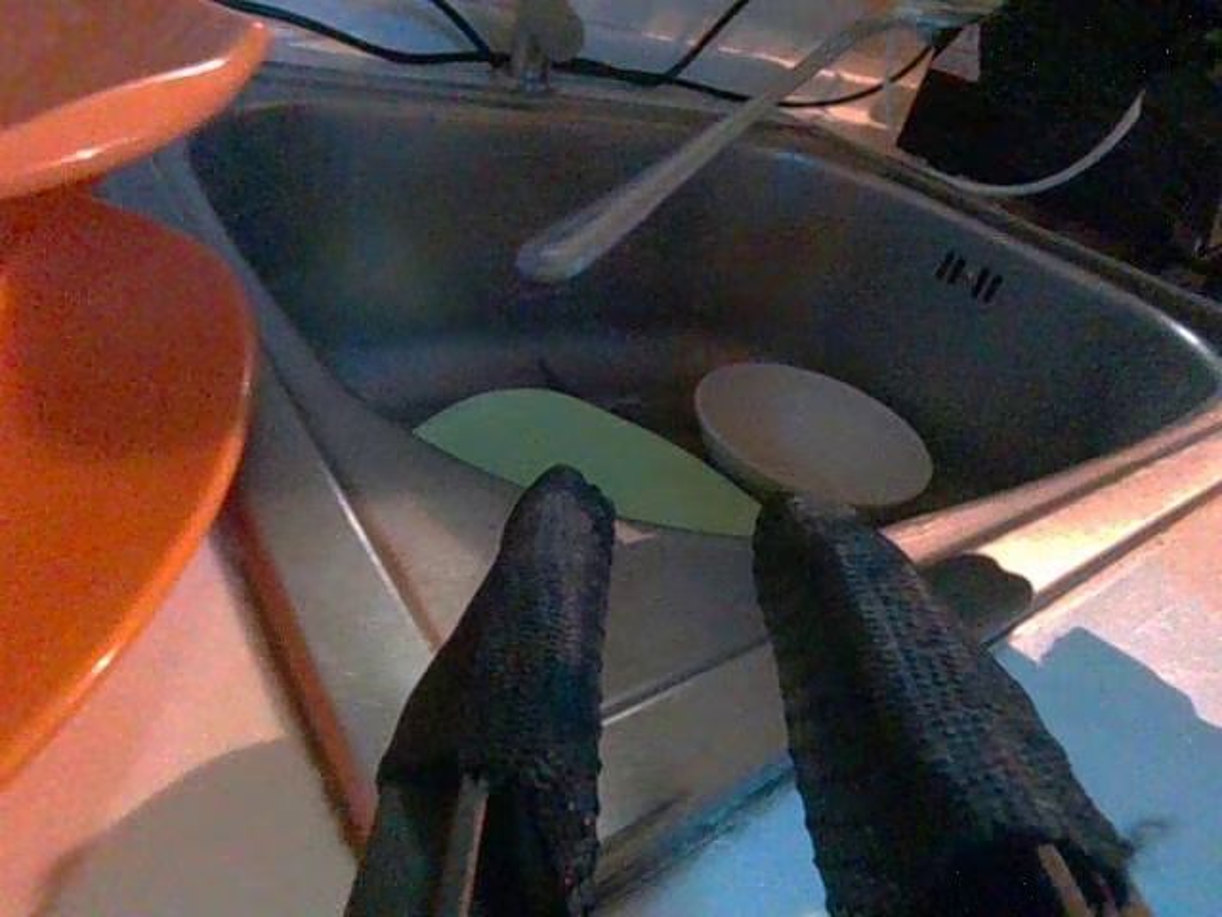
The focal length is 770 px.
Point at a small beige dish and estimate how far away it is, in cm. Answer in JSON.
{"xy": [787, 428], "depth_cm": 53.1}
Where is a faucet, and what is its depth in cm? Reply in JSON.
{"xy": [548, 33], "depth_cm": 45.1}
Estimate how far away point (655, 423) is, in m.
0.53
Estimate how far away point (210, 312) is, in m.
0.17
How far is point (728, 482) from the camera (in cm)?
48.9
